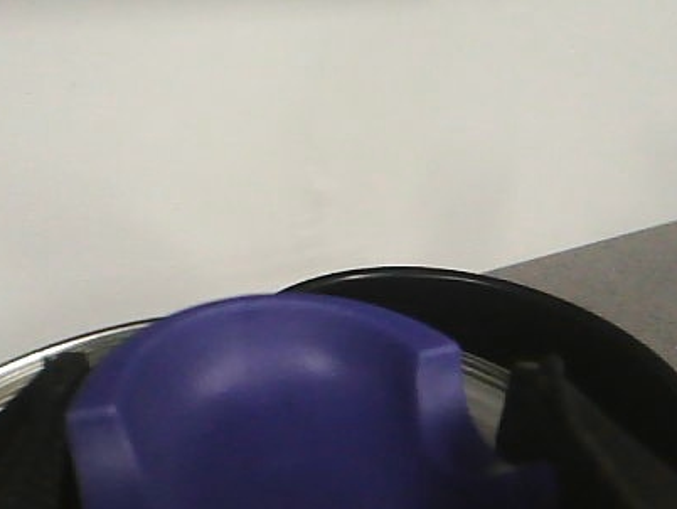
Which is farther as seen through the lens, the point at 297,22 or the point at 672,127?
the point at 672,127

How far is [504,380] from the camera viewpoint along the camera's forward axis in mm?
281

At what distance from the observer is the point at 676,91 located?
714 mm

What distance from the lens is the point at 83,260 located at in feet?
1.570

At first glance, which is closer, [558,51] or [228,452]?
[228,452]

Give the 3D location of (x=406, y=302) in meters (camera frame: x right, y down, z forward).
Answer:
(0.031, 0.022, 0.382)

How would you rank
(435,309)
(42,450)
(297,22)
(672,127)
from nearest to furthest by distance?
1. (42,450)
2. (435,309)
3. (297,22)
4. (672,127)

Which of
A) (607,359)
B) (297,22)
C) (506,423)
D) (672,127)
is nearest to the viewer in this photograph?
(506,423)

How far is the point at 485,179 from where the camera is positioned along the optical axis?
2.078 feet

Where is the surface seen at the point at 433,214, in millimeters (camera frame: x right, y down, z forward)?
(71, -30, 618)

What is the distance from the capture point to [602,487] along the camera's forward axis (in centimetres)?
8.3

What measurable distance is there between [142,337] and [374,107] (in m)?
0.455

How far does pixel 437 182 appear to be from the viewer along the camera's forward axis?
1.988ft

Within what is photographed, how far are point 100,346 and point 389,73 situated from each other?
1.009ft

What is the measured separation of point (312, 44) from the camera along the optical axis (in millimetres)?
498

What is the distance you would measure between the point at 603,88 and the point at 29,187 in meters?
0.448

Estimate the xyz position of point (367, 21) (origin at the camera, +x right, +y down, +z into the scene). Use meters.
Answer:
(0.019, -0.147, 0.513)

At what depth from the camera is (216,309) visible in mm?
113

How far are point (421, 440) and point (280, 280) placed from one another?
0.464m

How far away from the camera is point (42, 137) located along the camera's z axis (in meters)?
0.433

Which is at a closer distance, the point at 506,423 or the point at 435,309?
the point at 506,423

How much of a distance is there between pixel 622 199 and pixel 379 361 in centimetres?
67.8

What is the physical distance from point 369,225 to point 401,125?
0.074 m
